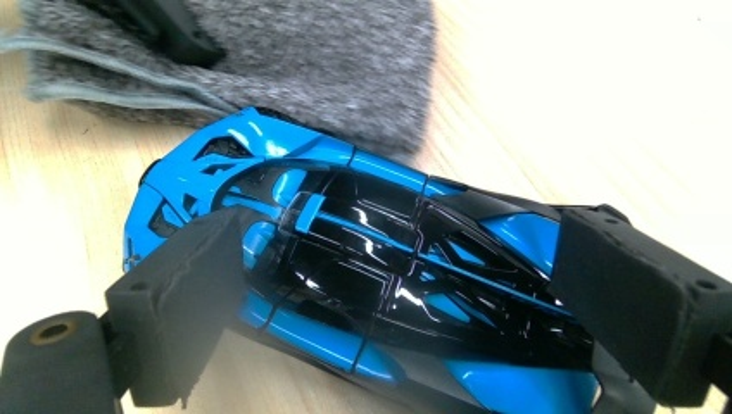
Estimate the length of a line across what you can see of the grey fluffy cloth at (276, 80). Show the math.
Physical span ≈ 14.7 cm
Endpoints: (31, 80), (429, 80)
Apparent span = 429 - 31 = 398 px
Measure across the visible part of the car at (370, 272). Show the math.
Physical span ≈ 6.1 cm
Endpoints: (342, 374), (402, 165)
Apparent span = sqrt((402 - 342)^2 + (374 - 165)^2) = 217 px
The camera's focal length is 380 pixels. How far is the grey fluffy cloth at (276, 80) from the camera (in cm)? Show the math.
Depth = focal length * physical span / apparent span = 380 * 14.7 / 398 = 14.0 cm
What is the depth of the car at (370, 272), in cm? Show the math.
Depth = focal length * physical span / apparent span = 380 * 6.1 / 217 = 10.7 cm
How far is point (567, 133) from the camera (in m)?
0.157
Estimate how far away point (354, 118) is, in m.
0.139
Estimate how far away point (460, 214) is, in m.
0.106
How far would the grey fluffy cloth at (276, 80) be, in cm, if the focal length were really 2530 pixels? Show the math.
Depth = focal length * physical span / apparent span = 2530 * 14.7 / 398 = 93.4 cm
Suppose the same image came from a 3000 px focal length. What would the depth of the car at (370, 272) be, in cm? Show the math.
Depth = focal length * physical span / apparent span = 3000 * 6.1 / 217 = 84.3 cm
